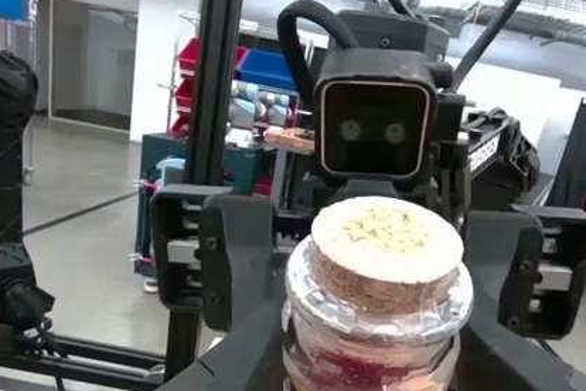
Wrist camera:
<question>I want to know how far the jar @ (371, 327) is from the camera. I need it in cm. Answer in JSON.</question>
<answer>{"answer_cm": 8.6}</answer>
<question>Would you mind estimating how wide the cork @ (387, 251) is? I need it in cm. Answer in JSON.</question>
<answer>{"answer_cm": 2.9}</answer>
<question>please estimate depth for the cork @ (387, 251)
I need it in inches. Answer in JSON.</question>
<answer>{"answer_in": 3.5}</answer>
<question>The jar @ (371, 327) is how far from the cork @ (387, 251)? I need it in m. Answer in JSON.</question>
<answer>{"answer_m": 0.015}</answer>
